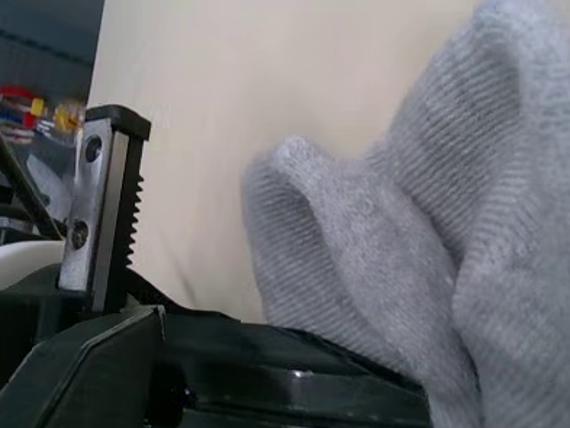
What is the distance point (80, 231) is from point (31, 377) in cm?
7.1

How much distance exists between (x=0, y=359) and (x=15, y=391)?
70 millimetres

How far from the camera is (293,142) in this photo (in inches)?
4.32

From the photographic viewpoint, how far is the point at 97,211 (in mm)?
136

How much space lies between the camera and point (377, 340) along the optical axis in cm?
9.8

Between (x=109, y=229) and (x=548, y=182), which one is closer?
(x=548, y=182)

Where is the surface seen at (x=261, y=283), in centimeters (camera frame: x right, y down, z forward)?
(-0.5, 1.5, 12.0)

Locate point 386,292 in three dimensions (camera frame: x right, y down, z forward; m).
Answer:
(0.017, 0.013, 0.095)

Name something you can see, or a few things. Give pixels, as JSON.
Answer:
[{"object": "grey socks", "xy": [551, 296]}]

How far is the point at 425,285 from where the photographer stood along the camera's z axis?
9.2 cm

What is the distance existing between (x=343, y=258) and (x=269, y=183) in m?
0.03

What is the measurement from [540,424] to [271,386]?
5.5cm

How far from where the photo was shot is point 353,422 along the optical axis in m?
0.10

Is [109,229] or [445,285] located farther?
[109,229]

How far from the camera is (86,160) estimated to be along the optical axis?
0.14 meters

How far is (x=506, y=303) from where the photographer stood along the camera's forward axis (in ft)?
0.24

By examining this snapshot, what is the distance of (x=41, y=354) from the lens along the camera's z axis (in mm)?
76
